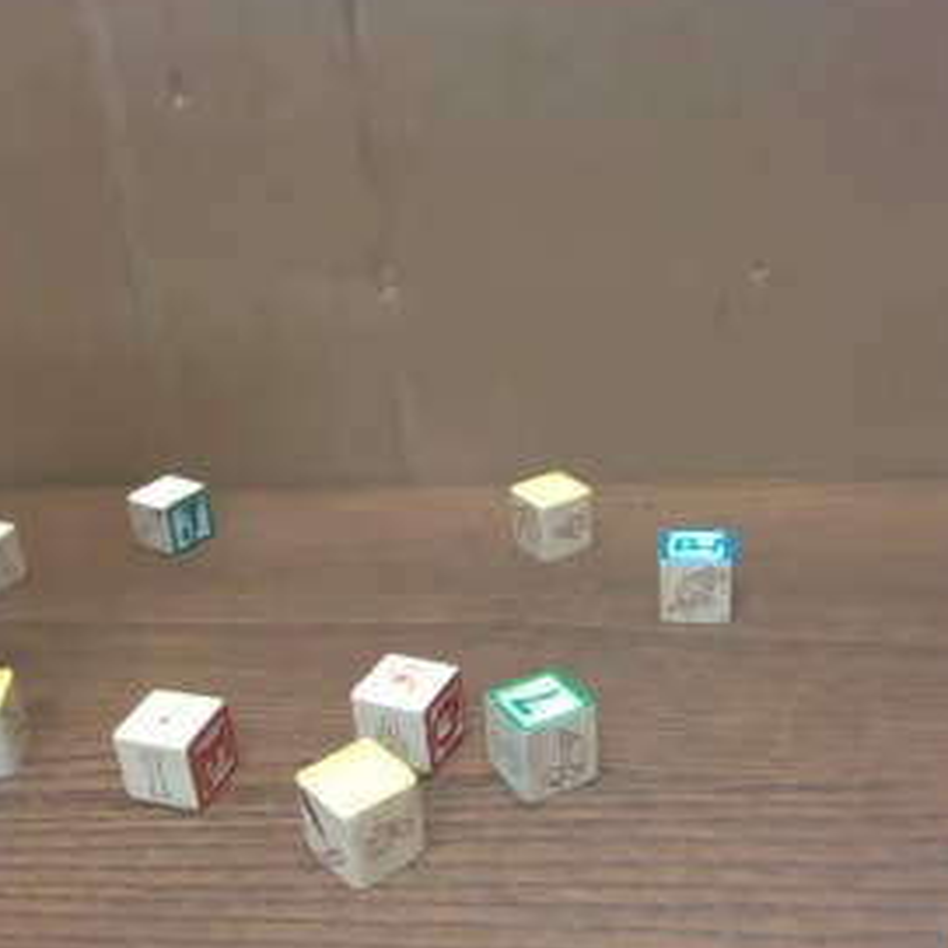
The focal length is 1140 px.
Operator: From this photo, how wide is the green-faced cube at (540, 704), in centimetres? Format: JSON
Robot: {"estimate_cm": 3.6}
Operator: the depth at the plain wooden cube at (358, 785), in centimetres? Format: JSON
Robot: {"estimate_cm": 36.3}
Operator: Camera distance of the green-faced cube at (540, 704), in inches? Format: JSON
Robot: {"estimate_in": 15.4}
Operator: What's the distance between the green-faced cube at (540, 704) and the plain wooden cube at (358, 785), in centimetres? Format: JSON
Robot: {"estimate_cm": 7.0}
